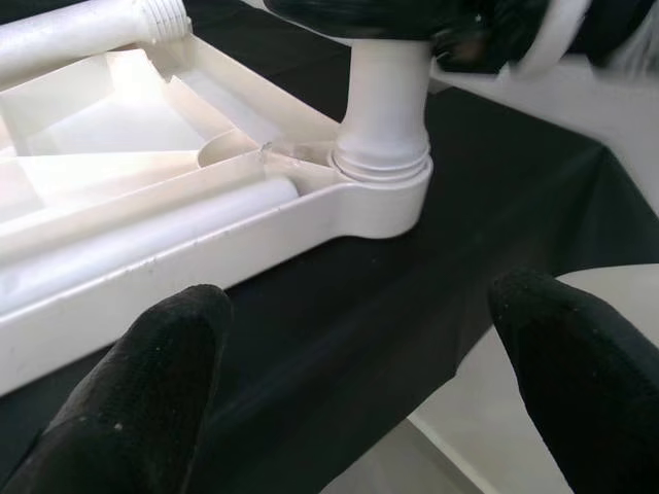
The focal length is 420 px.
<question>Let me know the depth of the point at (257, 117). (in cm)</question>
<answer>The depth is 32.6 cm.</answer>
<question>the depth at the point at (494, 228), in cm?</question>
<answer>It's 25.6 cm away.</answer>
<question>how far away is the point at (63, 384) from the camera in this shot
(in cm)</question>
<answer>Approximately 18.1 cm.</answer>
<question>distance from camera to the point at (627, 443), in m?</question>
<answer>Estimated at 0.062 m.</answer>
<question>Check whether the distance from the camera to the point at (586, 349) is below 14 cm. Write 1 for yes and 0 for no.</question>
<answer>1</answer>
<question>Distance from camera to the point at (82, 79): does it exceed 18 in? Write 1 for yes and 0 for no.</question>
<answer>0</answer>
